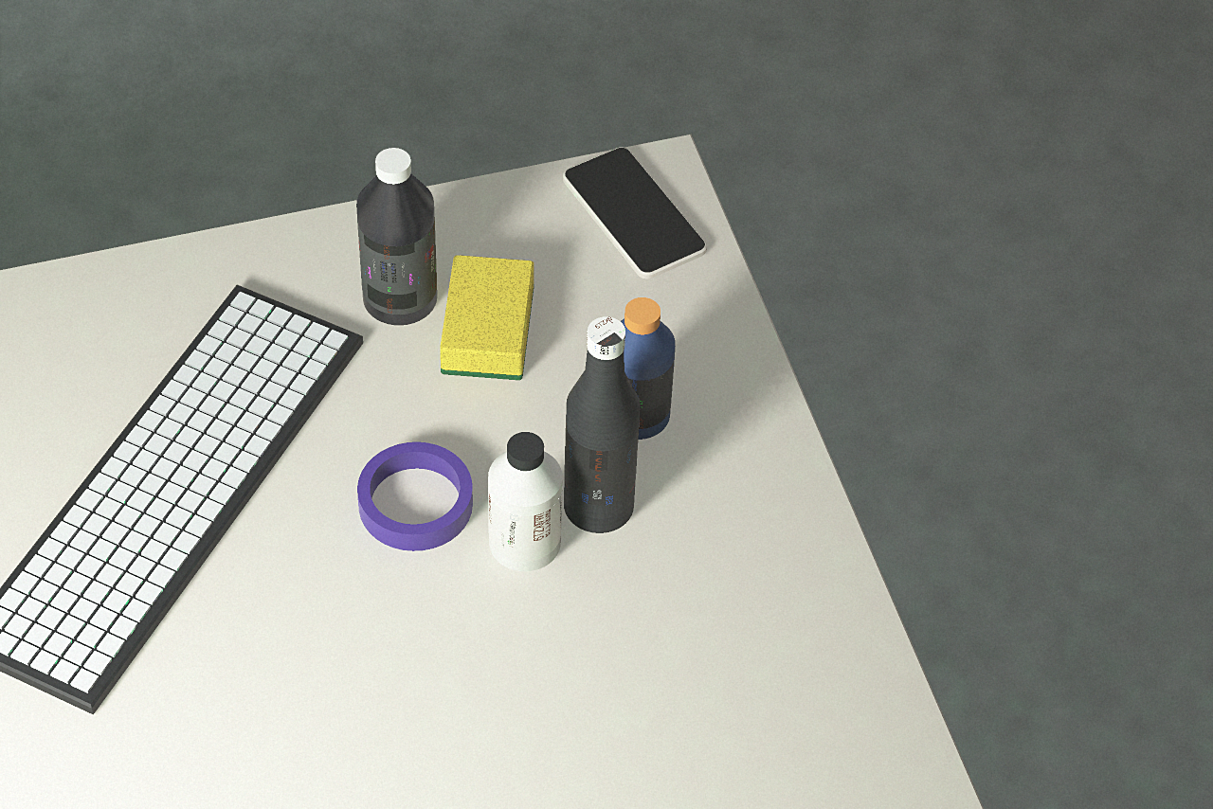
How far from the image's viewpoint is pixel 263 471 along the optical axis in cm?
225.8

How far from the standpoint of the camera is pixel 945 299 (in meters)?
3.347

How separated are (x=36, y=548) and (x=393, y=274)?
1.276 feet

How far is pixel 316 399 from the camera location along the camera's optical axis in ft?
7.572

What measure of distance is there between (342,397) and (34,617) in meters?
0.340

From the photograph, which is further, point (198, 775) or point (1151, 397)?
point (1151, 397)

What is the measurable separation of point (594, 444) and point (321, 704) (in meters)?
0.303

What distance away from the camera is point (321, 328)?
2351 mm

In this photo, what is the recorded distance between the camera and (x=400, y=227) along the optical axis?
7.476ft

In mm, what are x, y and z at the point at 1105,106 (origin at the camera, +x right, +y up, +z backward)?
(671, 401, -3566)

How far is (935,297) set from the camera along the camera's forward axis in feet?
10.985

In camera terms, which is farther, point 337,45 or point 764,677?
point 337,45

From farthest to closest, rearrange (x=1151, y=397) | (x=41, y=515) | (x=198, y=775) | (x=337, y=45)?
(x=337, y=45) → (x=1151, y=397) → (x=41, y=515) → (x=198, y=775)

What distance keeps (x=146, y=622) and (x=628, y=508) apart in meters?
0.411

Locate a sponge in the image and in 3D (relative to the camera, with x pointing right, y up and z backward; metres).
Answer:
[487, 317], at (-0.105, 0.076, -2.339)

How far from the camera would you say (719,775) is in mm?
2101

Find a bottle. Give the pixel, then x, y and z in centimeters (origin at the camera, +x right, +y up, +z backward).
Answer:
(525, 505), at (-6.5, -8.2, -214.3)

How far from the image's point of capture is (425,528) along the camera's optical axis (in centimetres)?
221.1

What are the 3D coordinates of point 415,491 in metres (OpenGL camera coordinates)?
(-0.163, -0.074, -2.264)
